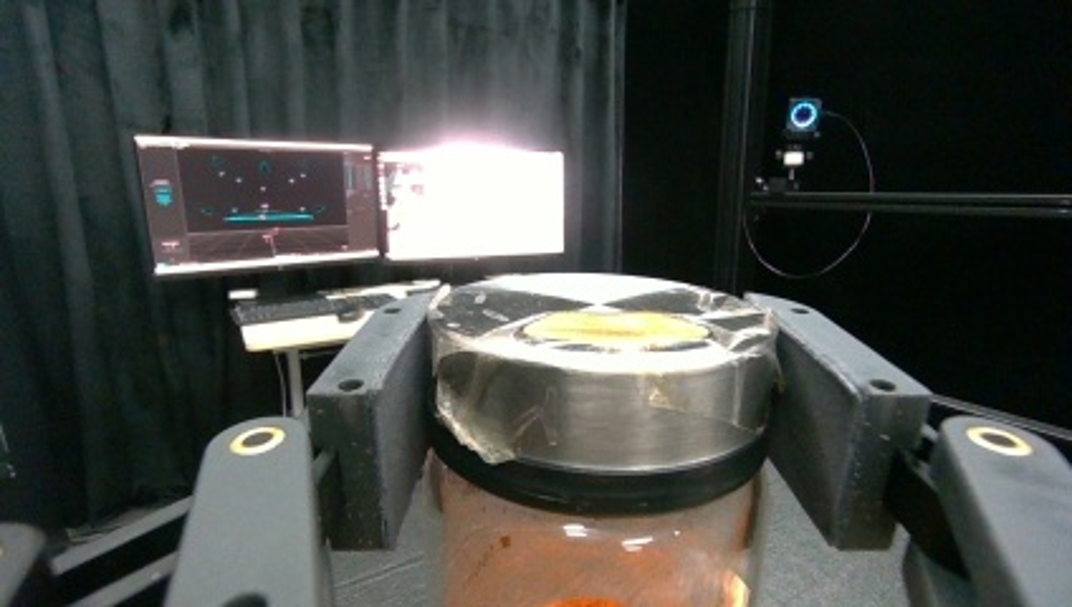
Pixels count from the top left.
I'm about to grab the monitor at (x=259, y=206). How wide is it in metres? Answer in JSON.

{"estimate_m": 0.38}

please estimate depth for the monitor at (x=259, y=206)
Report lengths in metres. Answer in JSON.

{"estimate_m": 1.64}

